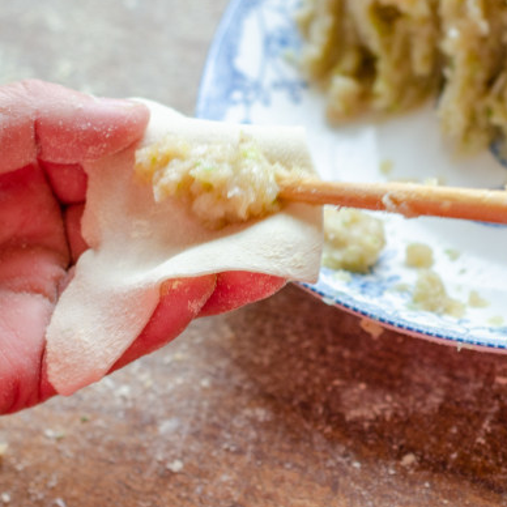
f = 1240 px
Question: Depth estimate for the dumpling wrapper at pixel 165,248, please.
Answer: 31.1 centimeters

Question: Can you tell how far the spot at pixel 256,412 is from the camera?
Answer: 35.2 centimeters

Question: Report the depth value at the spot at pixel 12,376.
Answer: 31.4 centimeters

Question: How far does the spot at pixel 166,450 lie from the point of view of this shot?
Answer: 34.7 centimeters

Question: For the log: distance between the spot at pixel 259,463 and the dumpling wrapper at pixel 165,248?
Answer: 6.8 centimeters

